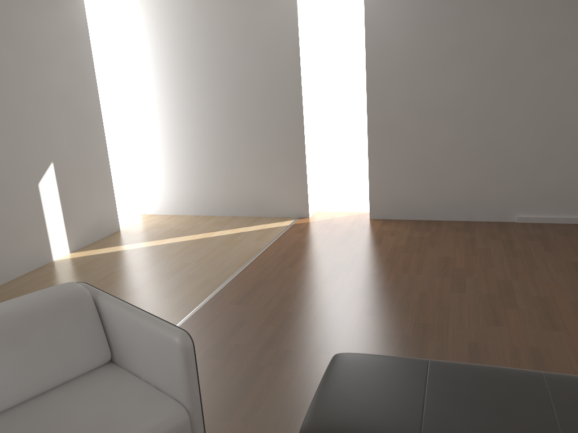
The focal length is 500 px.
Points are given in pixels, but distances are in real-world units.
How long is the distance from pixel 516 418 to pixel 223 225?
433cm

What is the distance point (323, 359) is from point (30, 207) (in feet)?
10.7

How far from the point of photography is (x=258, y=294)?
3.77m

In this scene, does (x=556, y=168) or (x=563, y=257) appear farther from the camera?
(x=556, y=168)

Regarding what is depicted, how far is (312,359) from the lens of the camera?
2.83 meters

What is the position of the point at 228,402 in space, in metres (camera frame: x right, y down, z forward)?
(-0.30, 0.93, 2.49)

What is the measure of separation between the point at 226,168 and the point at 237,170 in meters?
0.15

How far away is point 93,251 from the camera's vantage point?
509 centimetres

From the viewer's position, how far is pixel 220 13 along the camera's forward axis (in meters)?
5.51

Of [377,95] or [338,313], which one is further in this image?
[377,95]

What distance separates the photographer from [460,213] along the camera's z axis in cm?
527

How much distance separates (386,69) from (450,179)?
1.31 m

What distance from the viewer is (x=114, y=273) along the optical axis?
4416mm

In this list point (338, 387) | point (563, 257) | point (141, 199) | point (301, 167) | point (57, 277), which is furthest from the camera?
point (141, 199)

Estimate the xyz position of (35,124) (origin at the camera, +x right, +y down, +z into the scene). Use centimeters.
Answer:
(-235, -85, 465)

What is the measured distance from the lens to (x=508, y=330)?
9.86 feet

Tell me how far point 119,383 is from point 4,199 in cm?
302

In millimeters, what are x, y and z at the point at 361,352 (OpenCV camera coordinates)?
(415, 780, 2865)

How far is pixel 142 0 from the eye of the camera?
576 centimetres

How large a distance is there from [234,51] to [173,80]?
864mm

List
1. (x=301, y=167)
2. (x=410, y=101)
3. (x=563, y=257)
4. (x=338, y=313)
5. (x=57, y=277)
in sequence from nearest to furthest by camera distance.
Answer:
(x=338, y=313)
(x=563, y=257)
(x=57, y=277)
(x=410, y=101)
(x=301, y=167)

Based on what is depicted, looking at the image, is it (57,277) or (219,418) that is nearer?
(219,418)

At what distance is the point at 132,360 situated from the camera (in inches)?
82.9
